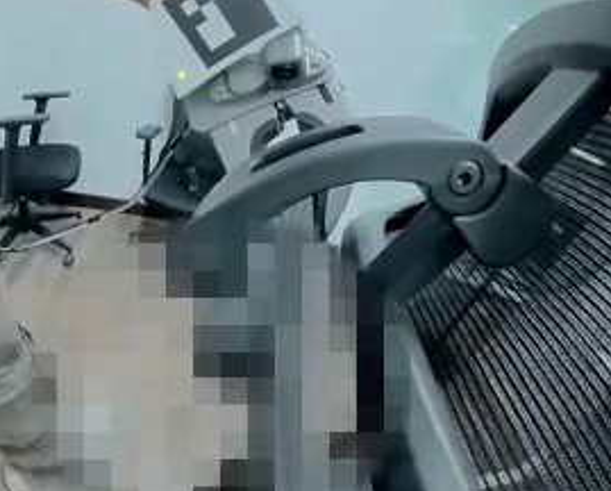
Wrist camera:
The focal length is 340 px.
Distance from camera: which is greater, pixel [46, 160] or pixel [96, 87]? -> Farther: pixel [96, 87]
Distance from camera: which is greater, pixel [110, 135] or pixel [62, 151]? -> Farther: pixel [110, 135]
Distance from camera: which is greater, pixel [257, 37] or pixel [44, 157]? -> Farther: pixel [44, 157]
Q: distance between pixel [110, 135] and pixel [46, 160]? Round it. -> They're about 0.4 metres apart.
